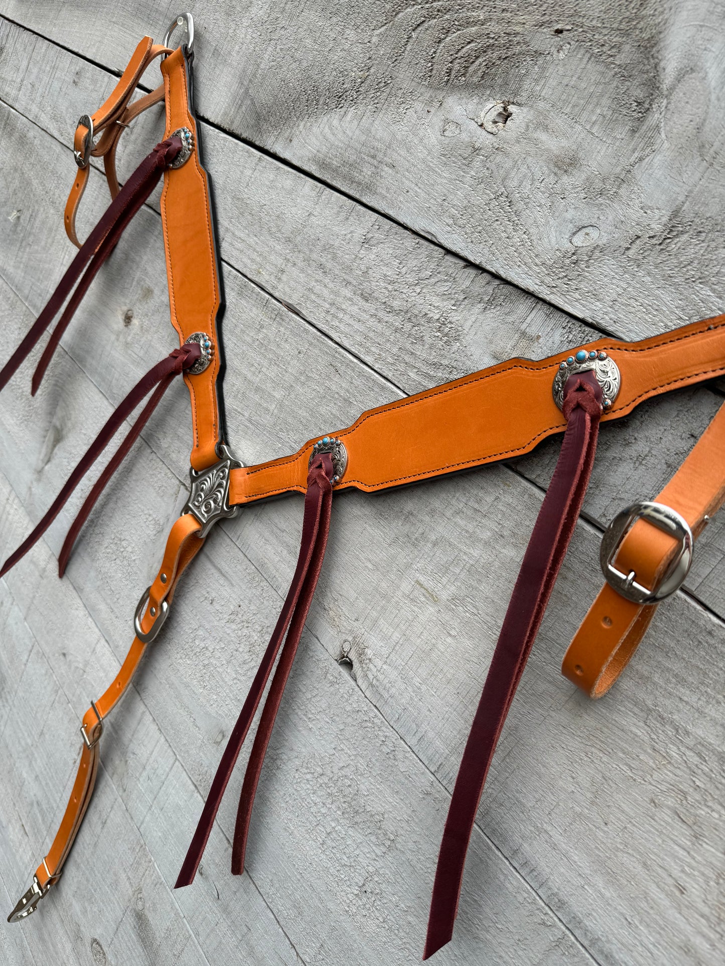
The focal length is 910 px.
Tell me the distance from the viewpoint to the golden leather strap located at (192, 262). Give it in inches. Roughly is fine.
28

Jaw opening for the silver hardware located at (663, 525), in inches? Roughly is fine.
2

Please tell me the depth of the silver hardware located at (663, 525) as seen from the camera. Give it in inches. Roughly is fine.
17

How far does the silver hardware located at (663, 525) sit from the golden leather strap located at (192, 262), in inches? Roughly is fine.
17

